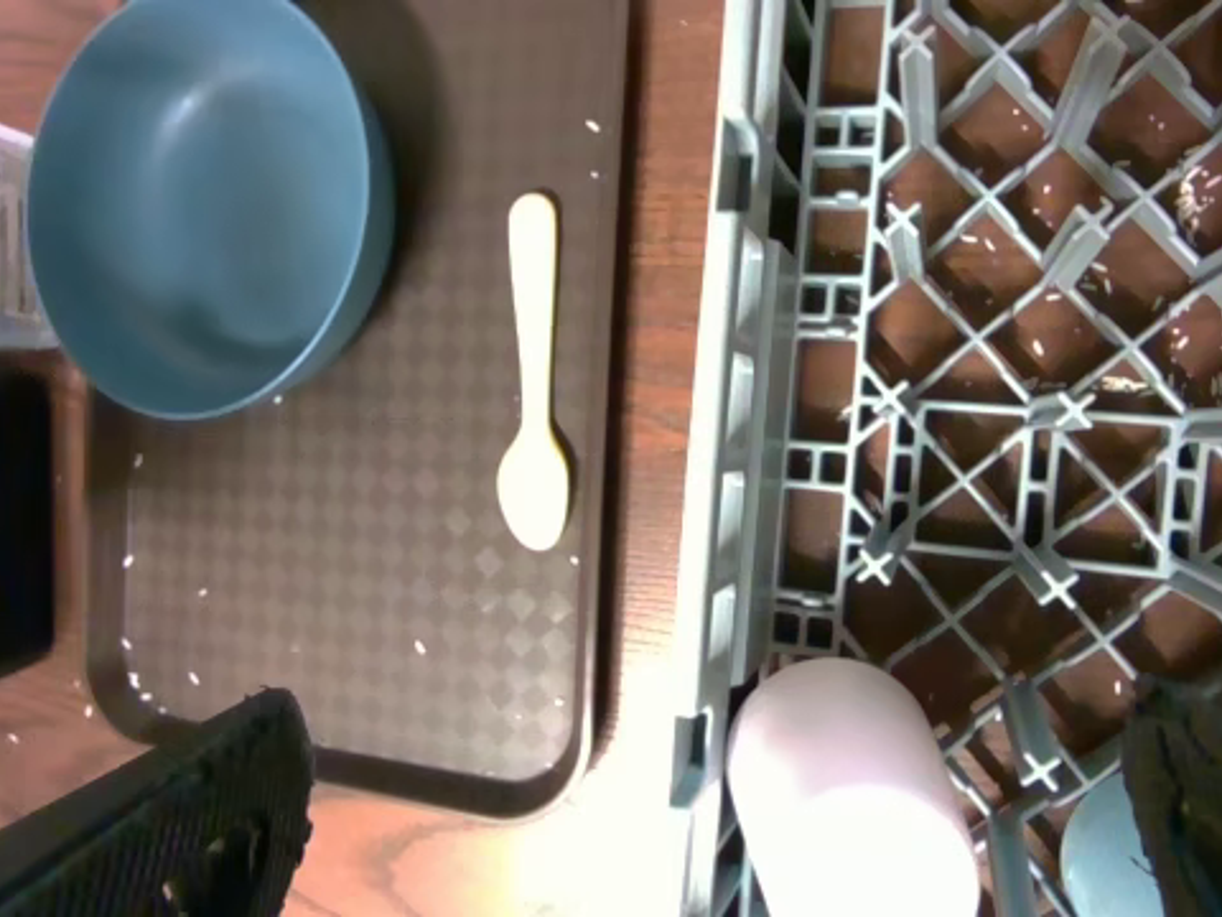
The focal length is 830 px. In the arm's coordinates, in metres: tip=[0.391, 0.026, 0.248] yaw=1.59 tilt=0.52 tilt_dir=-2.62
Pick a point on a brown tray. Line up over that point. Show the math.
Brown tray: at (314, 569)
Going straight down, the gripper lands at: (864, 559)
Gap right in the image: about -0.275 m
Gap up in the image: about -0.017 m
Image right, in the arm's axes = (cos(yaw), sin(yaw)) = (cos(1.59), sin(1.59)) = (-0.019, 1.000)
Image up, in the arm's axes = (-sin(yaw), cos(yaw)) = (-1.000, -0.019)
Move = gap right * image right + gap up * image up = -0.275 * (-0.019, 1.000) + (-0.017) * (-1.000, -0.019) = (0.022, -0.275) m
Goal = tip + move = (0.391, 0.026) + (0.022, -0.275) = (0.413, -0.249) m
Length of the move = sqrt(0.022^2 + (-0.275)^2) = 0.276 m
Already lined up (within 0.02 m)? 0.276 >= 0.02, so no
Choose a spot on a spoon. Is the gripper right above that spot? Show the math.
Spoon: at (535, 487)
Going straight down, the gripper lands at: (864, 559)
Gap right in the image: about -0.148 m
Gap up in the image: about 0.026 m
Image right, in the arm's axes = (cos(yaw), sin(yaw)) = (cos(1.59), sin(1.59)) = (-0.019, 1.000)
Image up, in the arm's axes = (-sin(yaw), cos(yaw)) = (-1.000, -0.019)
Move = gap right * image right + gap up * image up = -0.148 * (-0.019, 1.000) + 0.026 * (-1.000, -0.019) = (-0.023, -0.148) m
Goal = tip + move = (0.391, 0.026) + (-0.023, -0.148) = (0.368, -0.122) m
Length of the move = sqrt((-0.023)^2 + (-0.148)^2) = 0.150 m
Lined up (within 0.02 m)? 0.150 >= 0.02, so no
